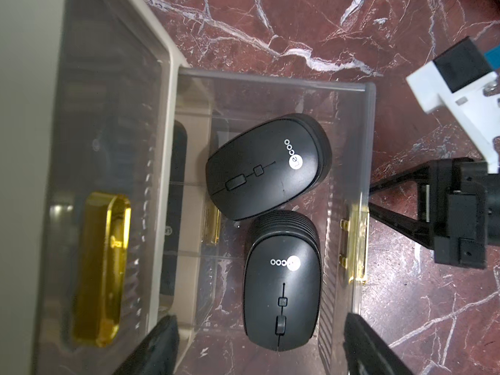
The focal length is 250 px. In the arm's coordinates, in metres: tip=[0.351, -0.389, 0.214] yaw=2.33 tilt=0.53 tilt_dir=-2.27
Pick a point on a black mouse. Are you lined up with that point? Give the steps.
Black mouse: at (282, 275)
Where the gripper would land: (267, 267)
Error right in the image ≈ 0.011 m
Error up in the image ≈ -0.005 m
Image right, in the arm's axes = (cos(yaw), sin(yaw)) = (cos(2.33), sin(2.33)) = (-0.688, 0.725)
Image up, in the arm's axes = (-sin(yaw), cos(yaw)) = (-0.725, -0.688)
Move = error right × image right + error up × image up = 0.011 × (-0.688, 0.725) + (-0.005) × (-0.725, -0.688) = (-0.004, 0.011) m
New position = tip + move = (0.351, -0.389) + (-0.004, 0.011) = (0.347, -0.378) m
Length of the move = √((-0.004)² + 0.011²) = 0.012 m
Lined up (within 0.02 m)? 0.012 < 0.02, so yes
